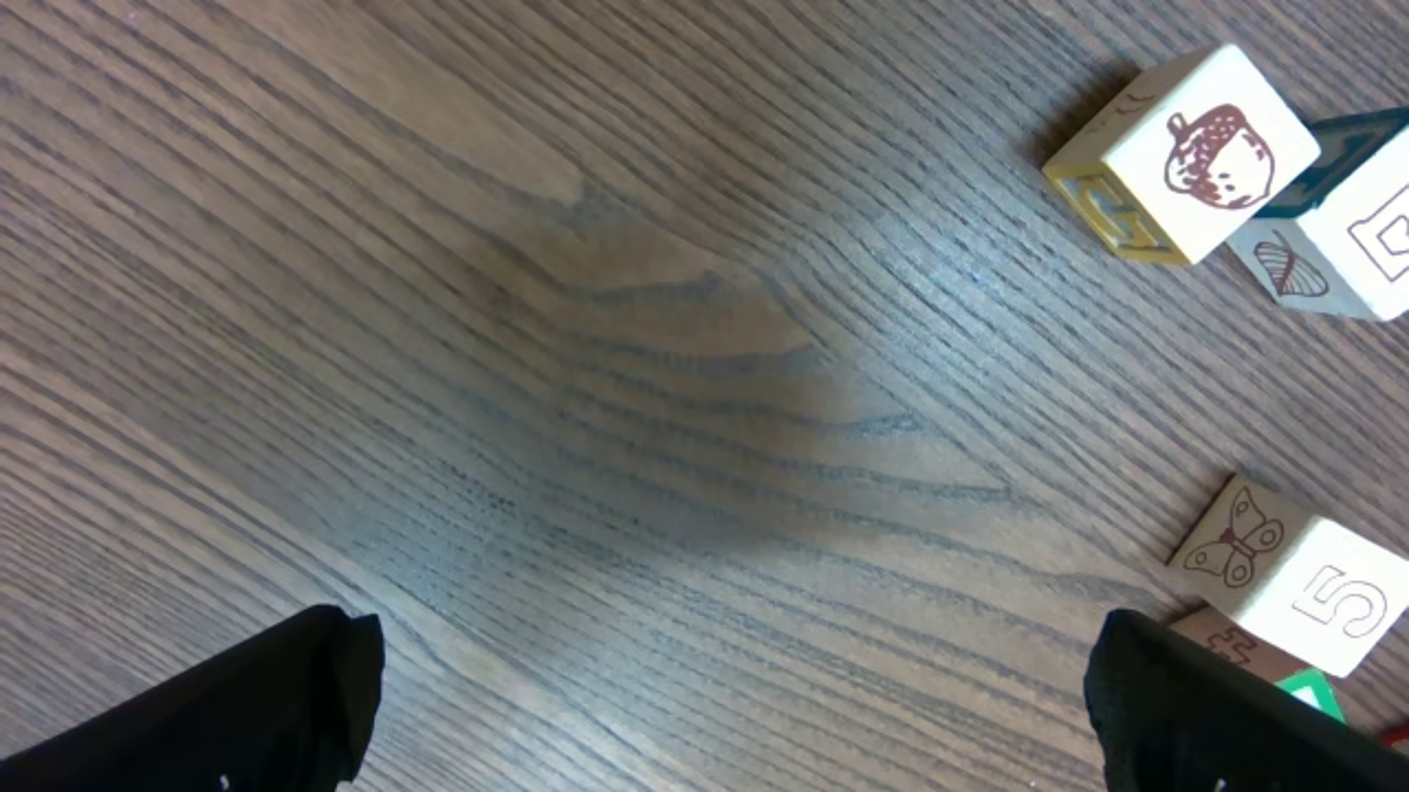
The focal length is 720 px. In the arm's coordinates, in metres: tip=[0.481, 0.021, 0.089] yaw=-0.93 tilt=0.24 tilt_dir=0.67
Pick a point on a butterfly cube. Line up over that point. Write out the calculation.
Butterfly cube: at (1300, 579)
Spot straight below the gripper: (705, 450)
Error right in the image ≈ 0.134 m
Error up in the image ≈ -0.020 m
Image right, in the arm's axes = (cos(yaw), sin(yaw)) = (cos(-0.93), sin(-0.93)) = (0.598, -0.802)
Image up, in the arm's axes = (-sin(yaw), cos(yaw)) = (0.802, 0.598)
Move = error right · image right + error up · image up = 0.134 · (0.598, -0.802) + (-0.020) · (0.802, 0.598) = (0.064, -0.119) m
Goal = tip + move = (0.481, 0.021) + (0.064, -0.119) = (0.545, -0.098) m
Length of the move = √(0.064² + (-0.119)²) = 0.135 m
Lined up already (within 0.02 m)? 0.135 ≥ 0.02, so no
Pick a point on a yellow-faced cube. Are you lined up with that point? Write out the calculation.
Yellow-faced cube: at (1196, 146)
Spot straight below the gripper: (705, 450)
Error right in the image ≈ 0.096 m
Error up in the image ≈ 0.072 m
Image right, in the arm's axes = (cos(yaw), sin(yaw)) = (cos(-0.93), sin(-0.93)) = (0.598, -0.802)
Image up, in the arm's axes = (-sin(yaw), cos(yaw)) = (0.802, 0.598)
Move = error right · image right + error up · image up = 0.096 · (0.598, -0.802) + 0.072 · (0.802, 0.598) = (0.115, -0.034) m
Goal = tip + move = (0.481, 0.021) + (0.115, -0.034) = (0.596, -0.013) m
Length of the move = √(0.115² + (-0.034)²) = 0.120 m
Lined up (within 0.02 m)? 0.120 ≥ 0.02, so no
